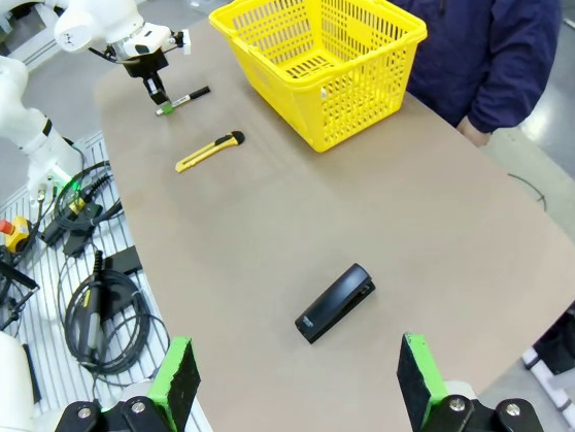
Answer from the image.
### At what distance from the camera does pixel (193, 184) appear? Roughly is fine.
67 cm

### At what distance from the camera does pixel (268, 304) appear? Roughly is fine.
52 cm

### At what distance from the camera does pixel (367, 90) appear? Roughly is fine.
56 cm

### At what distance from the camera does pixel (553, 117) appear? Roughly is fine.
172 cm

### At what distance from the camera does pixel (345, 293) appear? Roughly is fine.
46 cm

